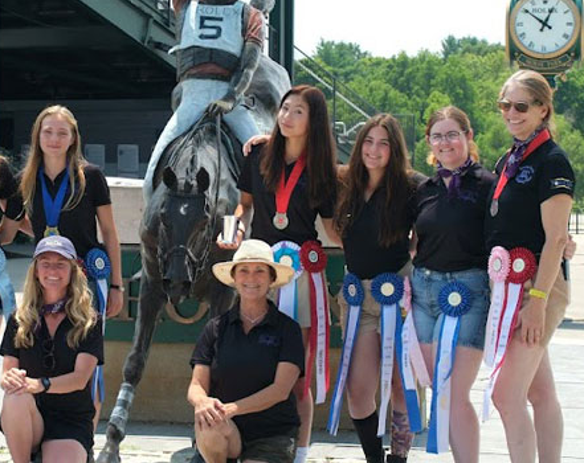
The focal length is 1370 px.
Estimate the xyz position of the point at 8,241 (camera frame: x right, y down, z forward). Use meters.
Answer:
(-1.51, 0.05, 7.24)

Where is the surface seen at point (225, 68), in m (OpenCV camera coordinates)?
(-0.40, -0.98, 8.22)

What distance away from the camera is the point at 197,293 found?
7.57 meters

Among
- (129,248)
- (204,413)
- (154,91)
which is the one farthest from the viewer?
(154,91)

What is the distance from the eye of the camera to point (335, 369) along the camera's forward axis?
28.5ft

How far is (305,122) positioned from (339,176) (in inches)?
12.8

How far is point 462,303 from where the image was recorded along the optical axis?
6.29 meters

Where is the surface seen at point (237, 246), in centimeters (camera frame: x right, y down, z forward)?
(-28, 8, 706)

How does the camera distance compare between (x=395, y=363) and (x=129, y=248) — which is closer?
(x=395, y=363)

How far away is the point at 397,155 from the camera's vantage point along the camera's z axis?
6712 millimetres

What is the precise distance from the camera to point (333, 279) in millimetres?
8718

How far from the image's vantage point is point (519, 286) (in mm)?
5979

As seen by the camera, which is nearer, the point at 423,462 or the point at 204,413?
the point at 204,413

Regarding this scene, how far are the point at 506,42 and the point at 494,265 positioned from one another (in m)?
11.1

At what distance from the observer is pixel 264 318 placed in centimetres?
654

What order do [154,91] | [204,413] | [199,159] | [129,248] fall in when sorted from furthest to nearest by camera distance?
[154,91] > [129,248] > [199,159] > [204,413]

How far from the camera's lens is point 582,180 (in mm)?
68868

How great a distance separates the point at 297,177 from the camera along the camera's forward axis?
699 cm

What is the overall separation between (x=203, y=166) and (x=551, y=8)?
1009cm

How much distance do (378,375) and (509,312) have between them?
1.07 m

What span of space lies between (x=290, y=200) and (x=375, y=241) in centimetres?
52

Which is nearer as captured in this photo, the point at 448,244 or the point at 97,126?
the point at 448,244

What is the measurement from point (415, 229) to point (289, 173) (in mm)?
804
